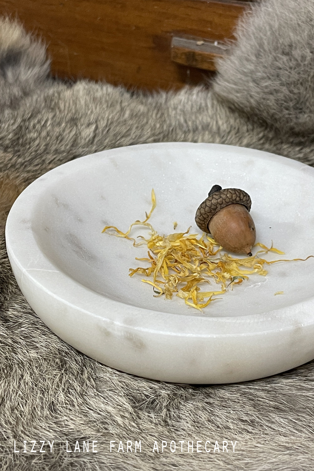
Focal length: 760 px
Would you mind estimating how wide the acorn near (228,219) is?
About 19 mm.
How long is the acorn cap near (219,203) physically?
About 20 mm.
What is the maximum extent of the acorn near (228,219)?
About 28 mm.
